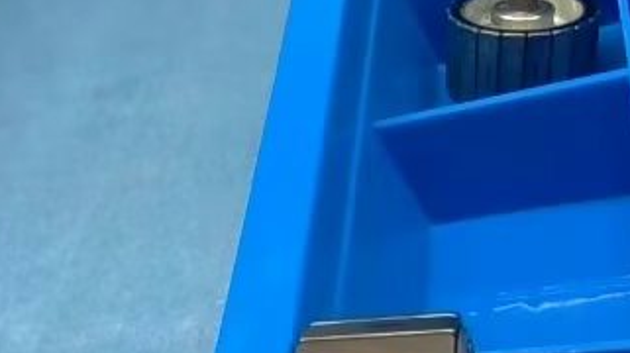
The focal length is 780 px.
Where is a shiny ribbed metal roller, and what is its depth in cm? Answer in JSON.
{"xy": [523, 36], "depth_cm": 17.2}
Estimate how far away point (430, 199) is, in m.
0.179
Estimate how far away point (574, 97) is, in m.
0.152
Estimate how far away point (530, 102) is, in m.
0.154
